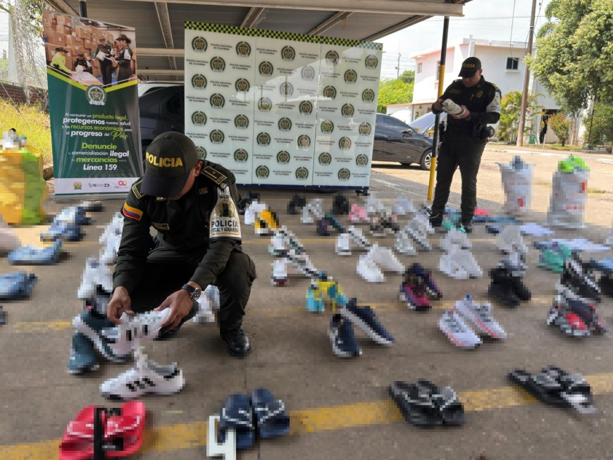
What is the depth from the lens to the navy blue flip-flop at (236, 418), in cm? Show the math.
Edges: (237, 393), (237, 450)
Real size across the line of sight ≈ 27.3 cm
Size in pixels = 450 − 393 = 57 px
Focal length ≈ 470 px
Distance = focal length × real size / size in pixels = 470 × 27.3 / 57 = 225.1 cm
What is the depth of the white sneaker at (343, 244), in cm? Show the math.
Edges: (343, 233), (343, 256)
Real size across the line of sight ≈ 26.3 cm
Size in pixels = 256 − 233 = 23 px
Distance = focal length × real size / size in pixels = 470 × 26.3 / 23 = 537.4 cm
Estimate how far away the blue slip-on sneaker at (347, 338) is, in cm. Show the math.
Edges: (334, 313), (349, 358)
Real size across the line of sight ≈ 31.2 cm
Size in pixels = √((349 − 334)² + (358 − 313)²) = 47 px
Distance = focal length × real size / size in pixels = 470 × 31.2 / 47 = 312.0 cm
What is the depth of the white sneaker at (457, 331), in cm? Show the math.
Edges: (444, 311), (476, 348)
Real size across the line of sight ≈ 34.7 cm
Size in pixels = √((476 − 444)² + (348 − 311)²) = 49 px
Distance = focal length × real size / size in pixels = 470 × 34.7 / 49 = 332.8 cm
